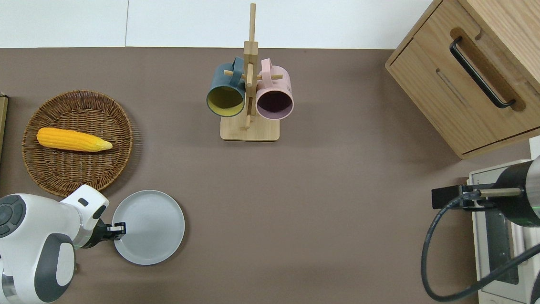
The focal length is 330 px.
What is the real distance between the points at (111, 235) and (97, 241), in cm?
9.2
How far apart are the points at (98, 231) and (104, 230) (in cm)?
2.2
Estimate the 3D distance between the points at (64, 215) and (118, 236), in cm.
22.4
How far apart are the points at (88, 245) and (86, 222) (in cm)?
8.1
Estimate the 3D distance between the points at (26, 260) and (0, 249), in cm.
3.8
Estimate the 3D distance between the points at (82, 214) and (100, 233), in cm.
8.5
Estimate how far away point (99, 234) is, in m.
0.698
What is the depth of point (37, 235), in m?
0.517
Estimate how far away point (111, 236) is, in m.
0.783
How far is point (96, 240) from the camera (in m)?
0.693
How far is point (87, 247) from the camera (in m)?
0.696
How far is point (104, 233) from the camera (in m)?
0.716
